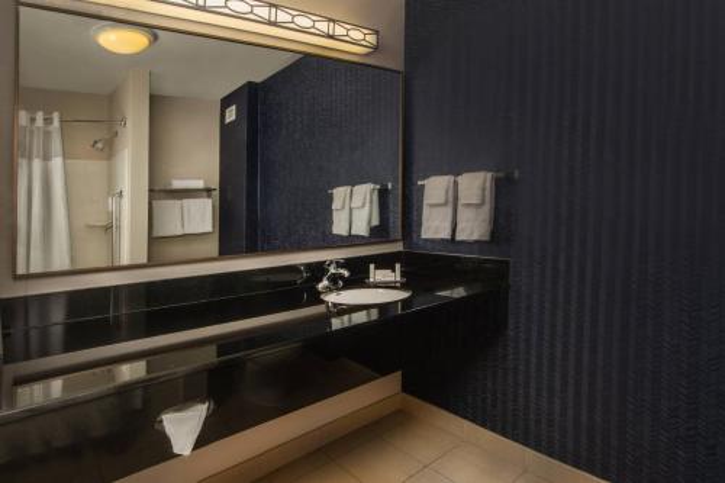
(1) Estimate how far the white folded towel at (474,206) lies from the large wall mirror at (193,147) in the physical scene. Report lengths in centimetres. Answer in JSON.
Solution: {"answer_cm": 141.6}
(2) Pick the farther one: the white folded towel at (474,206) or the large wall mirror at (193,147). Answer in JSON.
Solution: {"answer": "white folded towel"}
